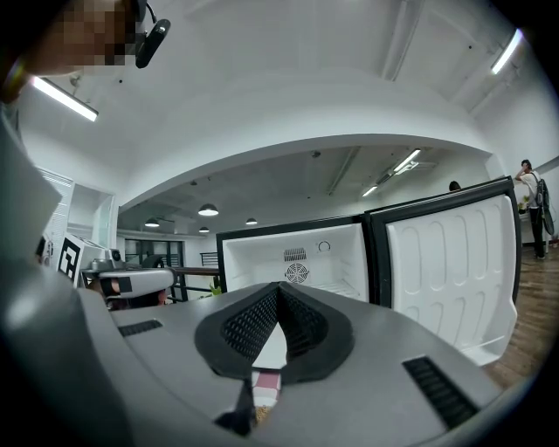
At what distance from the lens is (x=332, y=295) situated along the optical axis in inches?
3.22

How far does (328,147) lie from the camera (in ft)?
4.116

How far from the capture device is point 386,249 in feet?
0.761

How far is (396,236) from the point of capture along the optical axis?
0.725ft

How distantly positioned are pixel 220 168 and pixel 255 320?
166.2 centimetres

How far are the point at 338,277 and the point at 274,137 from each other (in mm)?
1324

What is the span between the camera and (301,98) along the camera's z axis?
4.100 ft

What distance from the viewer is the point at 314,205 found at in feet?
17.035

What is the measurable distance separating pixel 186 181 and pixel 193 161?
321mm

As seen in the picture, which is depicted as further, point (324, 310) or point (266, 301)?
point (266, 301)

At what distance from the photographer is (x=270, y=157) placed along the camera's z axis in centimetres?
136.6

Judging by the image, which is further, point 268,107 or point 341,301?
point 268,107

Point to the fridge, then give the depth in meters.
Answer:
(297, 257), 0.513 meters

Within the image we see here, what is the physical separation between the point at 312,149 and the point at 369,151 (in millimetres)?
2637

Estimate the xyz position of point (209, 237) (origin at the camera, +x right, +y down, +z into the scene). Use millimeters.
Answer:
(-3543, 850, 6157)

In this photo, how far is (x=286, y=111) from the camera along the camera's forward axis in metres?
1.242

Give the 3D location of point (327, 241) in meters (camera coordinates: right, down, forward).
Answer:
(0.189, 0.081, 0.502)

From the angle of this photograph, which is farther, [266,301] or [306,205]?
[306,205]
